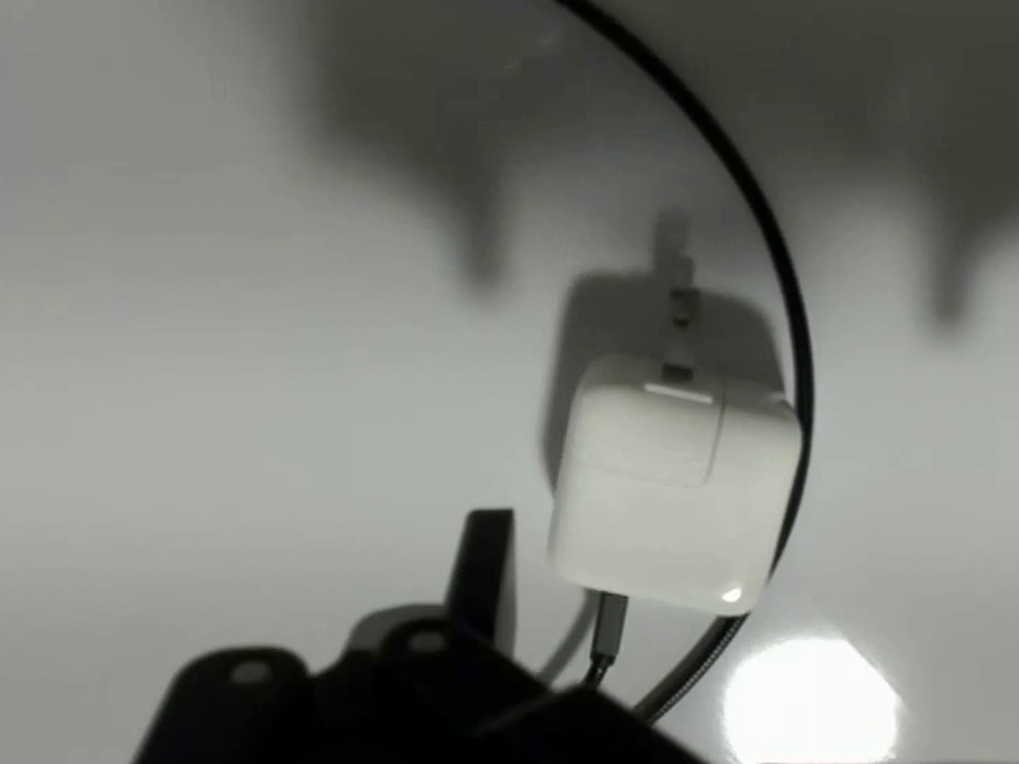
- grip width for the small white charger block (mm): 45
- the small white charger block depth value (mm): 192
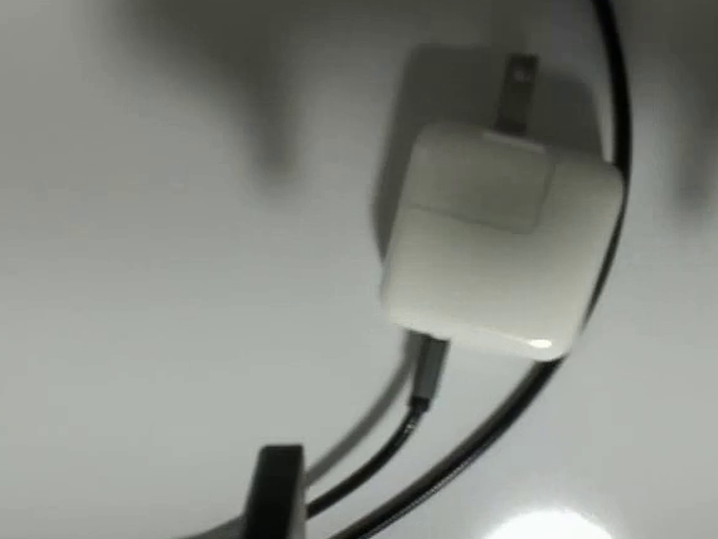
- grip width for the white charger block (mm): 45
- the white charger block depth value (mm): 194
